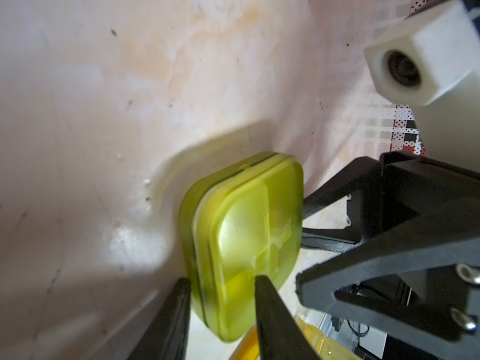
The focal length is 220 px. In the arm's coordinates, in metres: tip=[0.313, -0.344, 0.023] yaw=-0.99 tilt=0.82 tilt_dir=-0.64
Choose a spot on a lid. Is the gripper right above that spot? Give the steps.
Lid: at (246, 238)
Where the gripper would land: (220, 287)
Offset right in the picture: about 0.007 m
Offset up in the picture: about 0.023 m
Picture right, in the arm's axes = (cos(yaw), sin(yaw)) = (cos(-0.99), sin(-0.99)) = (0.549, -0.836)
Picture up, in the arm's axes = (-sin(yaw), cos(yaw)) = (0.836, 0.549)
Move = offset right * picture right + offset up * picture up = 0.007 * (0.549, -0.836) + 0.023 * (0.836, 0.549) = (0.023, 0.007) m
Goal = tip + move = (0.313, -0.344) + (0.023, 0.007) = (0.336, -0.337) m
Distance to move = sqrt(0.023^2 + 0.007^2) = 0.024 m
Lined up (within 0.02 m)? 0.024 >= 0.02, so no
